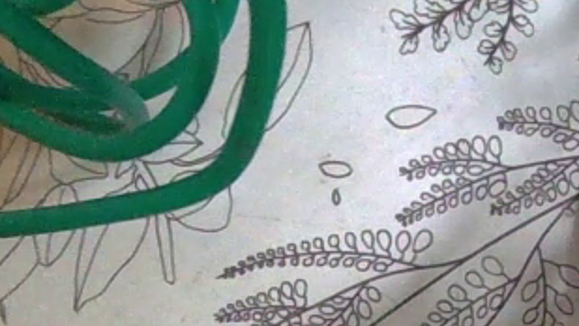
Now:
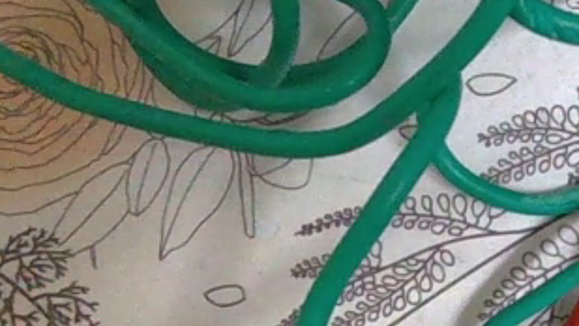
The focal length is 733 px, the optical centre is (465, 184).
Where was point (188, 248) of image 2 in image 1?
[105, 297]
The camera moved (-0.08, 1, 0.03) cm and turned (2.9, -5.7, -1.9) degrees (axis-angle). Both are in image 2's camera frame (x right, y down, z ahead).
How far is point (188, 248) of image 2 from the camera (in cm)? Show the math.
In image 1: (105, 297)
Lens distortion: small
With the camera's turn undone = (105, 297) rotated by (-2.9, 5.7, 1.9) degrees = (185, 319)
Disparity in y = 319 - 248 = 71 px
Pixels from centre = 319 - 184 = 135 px
Depth = (focal length * move down - pixels from centre * move ahead) / disparity = (733 * 1 - 135 * 0.03) / 71 = (733 - 4.05) / 71 = 728.95 / 71 = 10.3 cm
